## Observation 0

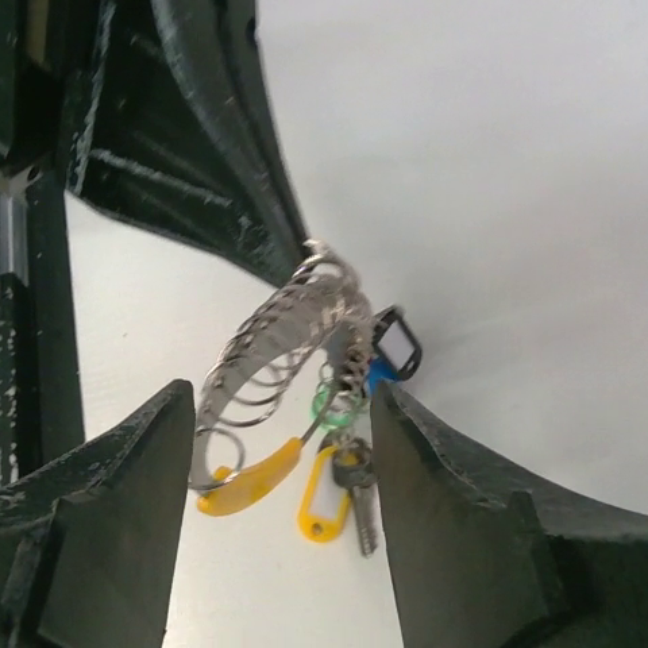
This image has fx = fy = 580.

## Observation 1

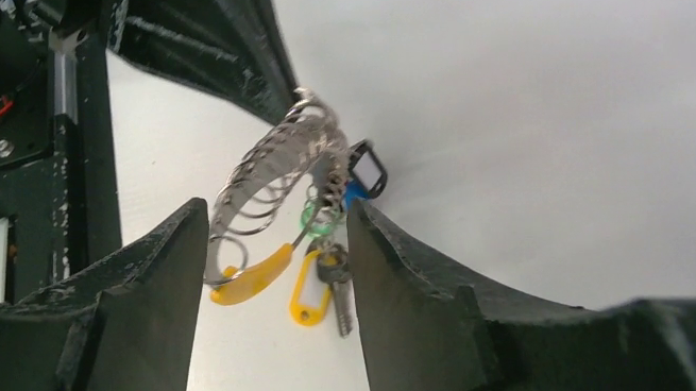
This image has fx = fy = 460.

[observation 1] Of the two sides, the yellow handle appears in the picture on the left.
